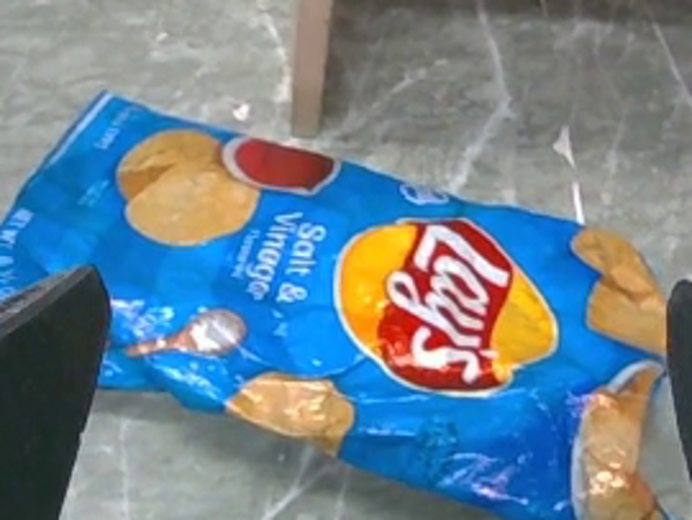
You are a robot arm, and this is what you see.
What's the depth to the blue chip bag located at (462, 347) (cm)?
40.2 centimetres
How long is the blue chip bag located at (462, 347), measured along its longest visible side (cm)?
27.3 centimetres
